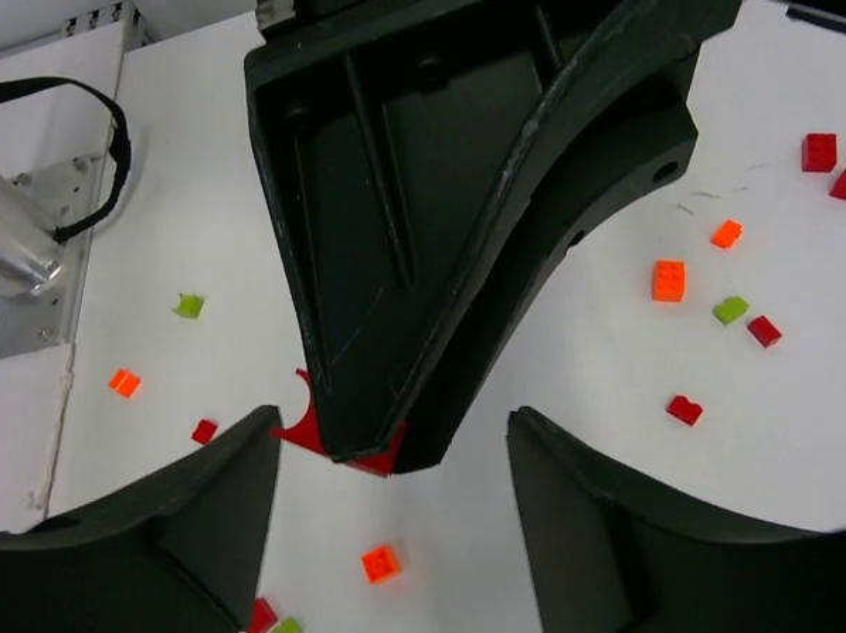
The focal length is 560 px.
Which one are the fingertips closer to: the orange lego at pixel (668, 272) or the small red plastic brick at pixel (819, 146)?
orange lego
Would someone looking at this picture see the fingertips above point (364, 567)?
yes
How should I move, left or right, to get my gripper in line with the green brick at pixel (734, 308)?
right
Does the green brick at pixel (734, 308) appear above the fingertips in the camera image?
yes
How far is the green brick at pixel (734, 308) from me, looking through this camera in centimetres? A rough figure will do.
33
